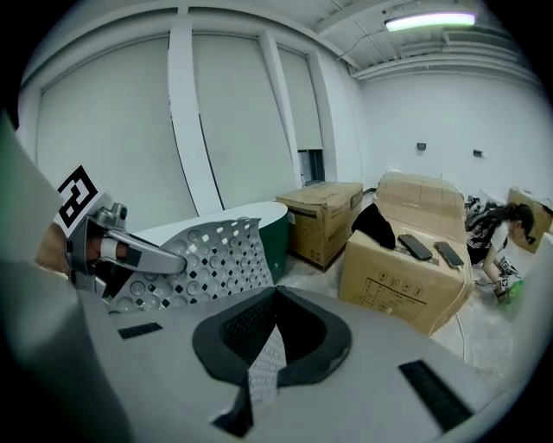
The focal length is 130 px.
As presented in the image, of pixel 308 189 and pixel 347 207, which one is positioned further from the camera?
pixel 308 189

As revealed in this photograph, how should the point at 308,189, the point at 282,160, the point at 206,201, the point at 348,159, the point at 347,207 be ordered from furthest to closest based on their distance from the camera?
the point at 348,159 → the point at 282,160 → the point at 308,189 → the point at 206,201 → the point at 347,207

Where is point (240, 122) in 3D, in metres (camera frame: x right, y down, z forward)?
(-0.350, -0.933, 1.035)

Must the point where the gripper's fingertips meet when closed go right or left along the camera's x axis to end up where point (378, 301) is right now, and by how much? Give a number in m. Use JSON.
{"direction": "right", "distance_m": 0.467}

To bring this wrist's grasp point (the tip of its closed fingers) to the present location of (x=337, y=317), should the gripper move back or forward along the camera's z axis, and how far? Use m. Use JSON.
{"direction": "back", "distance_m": 0.051}

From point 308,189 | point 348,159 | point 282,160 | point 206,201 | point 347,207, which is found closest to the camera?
point 347,207

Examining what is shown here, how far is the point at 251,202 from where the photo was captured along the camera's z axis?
51.59 inches

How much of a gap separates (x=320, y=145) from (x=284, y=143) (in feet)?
2.373

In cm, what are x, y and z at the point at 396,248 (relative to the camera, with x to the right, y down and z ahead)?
(45.3, 10.4, 39.4)

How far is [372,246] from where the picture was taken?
1.460 feet

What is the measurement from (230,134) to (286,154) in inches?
24.56

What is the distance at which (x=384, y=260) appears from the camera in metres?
0.397

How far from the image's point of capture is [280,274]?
0.891 meters

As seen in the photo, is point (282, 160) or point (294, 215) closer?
point (294, 215)

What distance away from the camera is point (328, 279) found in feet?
2.804

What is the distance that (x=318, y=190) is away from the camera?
104.2 centimetres

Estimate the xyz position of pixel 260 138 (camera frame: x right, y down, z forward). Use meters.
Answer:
(-0.174, -0.831, 1.182)

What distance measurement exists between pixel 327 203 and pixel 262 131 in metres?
1.028

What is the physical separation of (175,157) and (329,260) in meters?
1.490

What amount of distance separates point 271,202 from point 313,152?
4.549ft

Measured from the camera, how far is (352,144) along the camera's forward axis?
180.0 cm

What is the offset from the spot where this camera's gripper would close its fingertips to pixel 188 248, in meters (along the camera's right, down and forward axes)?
(-0.119, -0.015, 0.056)

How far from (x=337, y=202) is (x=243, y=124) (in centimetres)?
110.5

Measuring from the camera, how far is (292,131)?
3.894 feet

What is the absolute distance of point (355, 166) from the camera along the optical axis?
1973 millimetres

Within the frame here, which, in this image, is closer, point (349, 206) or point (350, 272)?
point (350, 272)

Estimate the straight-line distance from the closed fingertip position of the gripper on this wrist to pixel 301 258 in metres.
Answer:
1.019
